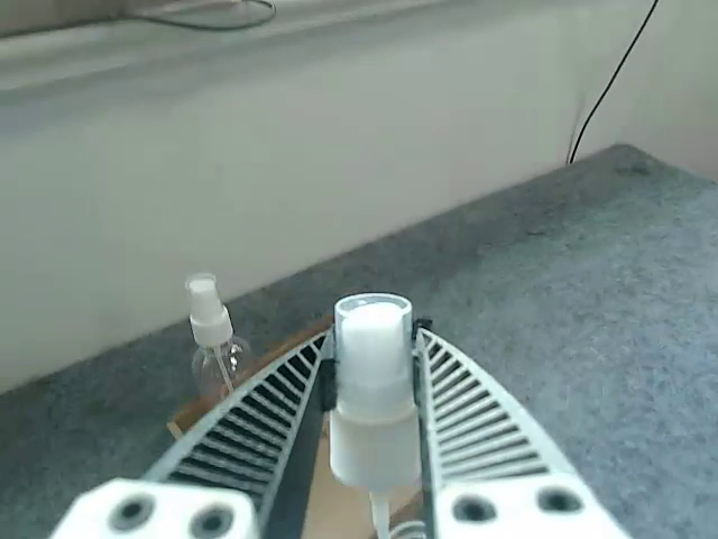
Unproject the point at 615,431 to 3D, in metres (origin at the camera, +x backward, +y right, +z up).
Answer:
(-0.356, 0.180, -0.115)

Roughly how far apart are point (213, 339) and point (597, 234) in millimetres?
439

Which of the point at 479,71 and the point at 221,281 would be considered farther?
the point at 479,71

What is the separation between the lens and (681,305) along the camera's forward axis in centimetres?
45.4

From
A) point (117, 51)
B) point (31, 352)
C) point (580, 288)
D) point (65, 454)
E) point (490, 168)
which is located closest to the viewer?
point (117, 51)

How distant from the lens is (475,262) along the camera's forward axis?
535mm

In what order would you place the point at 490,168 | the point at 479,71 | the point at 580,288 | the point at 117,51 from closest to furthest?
1. the point at 117,51
2. the point at 580,288
3. the point at 479,71
4. the point at 490,168

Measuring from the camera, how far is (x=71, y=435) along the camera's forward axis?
0.39m

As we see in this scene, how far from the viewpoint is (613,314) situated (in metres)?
0.45

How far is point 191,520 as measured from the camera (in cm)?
7.2

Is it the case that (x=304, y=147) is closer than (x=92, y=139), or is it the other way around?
(x=92, y=139)

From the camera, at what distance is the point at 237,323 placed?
0.48m

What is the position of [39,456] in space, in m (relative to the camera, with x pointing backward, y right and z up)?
(-0.379, -0.238, -0.141)

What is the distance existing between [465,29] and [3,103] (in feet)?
1.33

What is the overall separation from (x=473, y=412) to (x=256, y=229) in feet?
1.35

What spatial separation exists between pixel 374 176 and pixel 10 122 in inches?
12.42

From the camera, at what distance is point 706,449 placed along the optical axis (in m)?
0.34

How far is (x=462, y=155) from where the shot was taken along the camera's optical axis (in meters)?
0.58

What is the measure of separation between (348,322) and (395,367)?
0.053 feet

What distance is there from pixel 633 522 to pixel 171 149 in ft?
1.37

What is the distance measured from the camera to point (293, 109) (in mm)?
453

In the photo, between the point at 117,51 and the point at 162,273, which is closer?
the point at 117,51

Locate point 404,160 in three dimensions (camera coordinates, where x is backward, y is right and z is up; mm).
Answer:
(-544, 50, 116)
